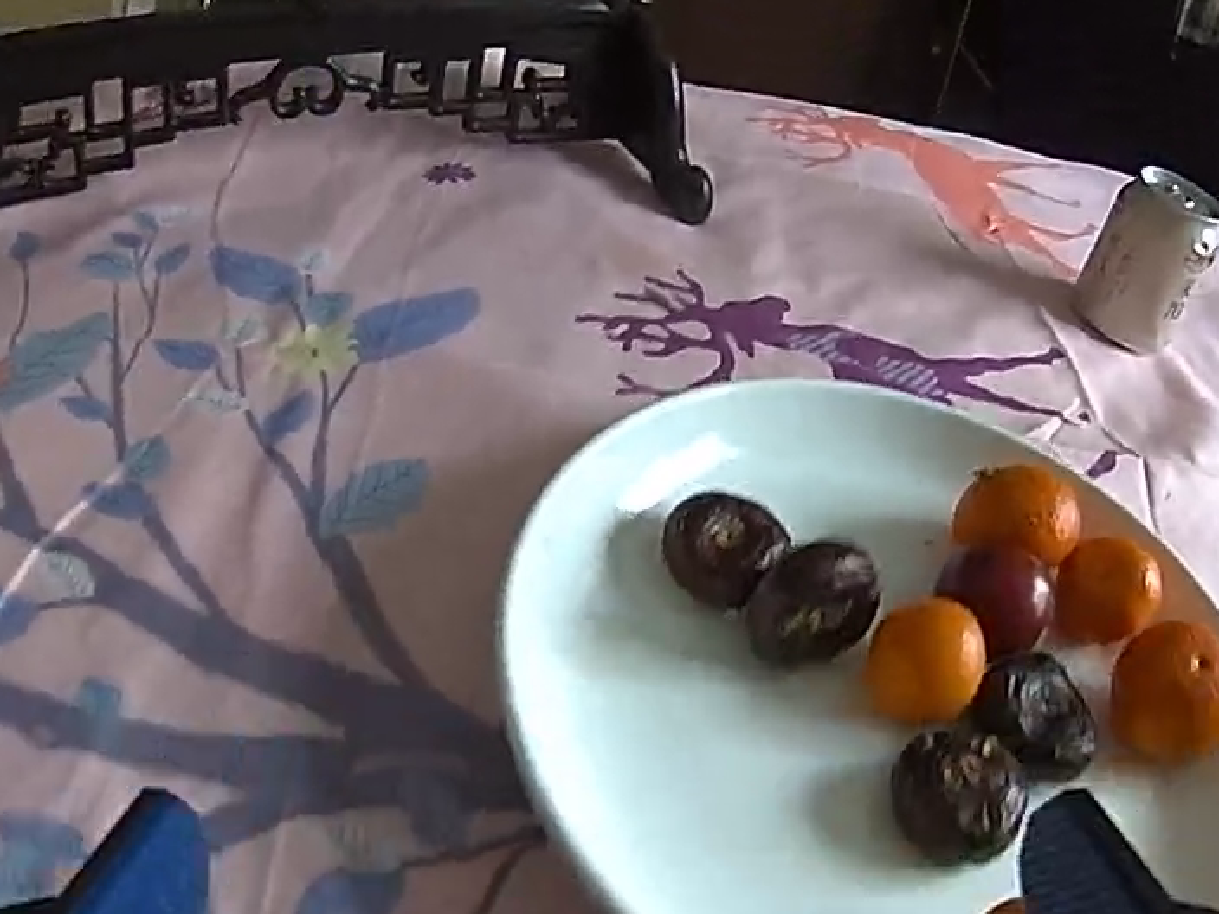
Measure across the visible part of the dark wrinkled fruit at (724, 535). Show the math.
Actual span ≈ 3.5 cm
Edge pixels: (684, 587), (752, 501)
Apparent span = √((752 - 684)² + (587 - 501)²) = 110 px
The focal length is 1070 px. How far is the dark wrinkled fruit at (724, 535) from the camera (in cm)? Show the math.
Distance from the camera = focal length × actual span / apparent span = 1070 × 3.5 / 110 = 34.0 cm
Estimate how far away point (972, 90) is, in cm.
112.0
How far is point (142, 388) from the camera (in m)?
0.367
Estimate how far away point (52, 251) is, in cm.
41.6
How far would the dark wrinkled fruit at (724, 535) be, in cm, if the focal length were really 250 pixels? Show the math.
Distance from the camera = focal length × actual span / apparent span = 250 × 3.5 / 110 = 8.0 cm
